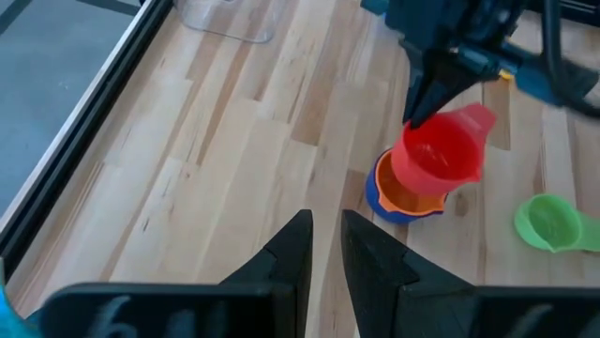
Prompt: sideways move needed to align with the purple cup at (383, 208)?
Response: 0.078 meters right

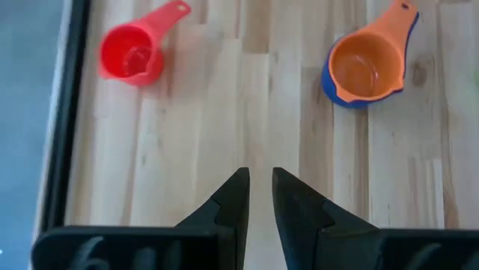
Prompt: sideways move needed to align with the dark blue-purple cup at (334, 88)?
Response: 0.096 meters right

